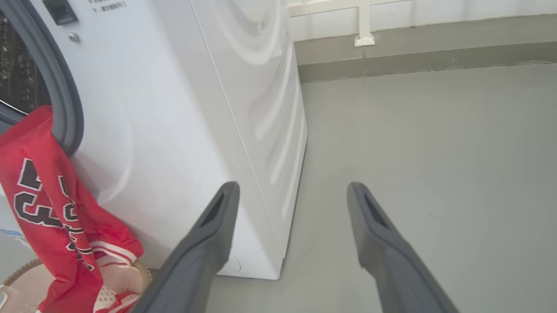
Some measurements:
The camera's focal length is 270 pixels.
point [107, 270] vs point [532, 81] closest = Point [107, 270].
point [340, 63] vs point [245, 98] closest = Point [245, 98].
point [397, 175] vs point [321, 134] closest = Point [397, 175].
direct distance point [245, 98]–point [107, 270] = 0.317 m.
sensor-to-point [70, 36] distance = 0.223 m.
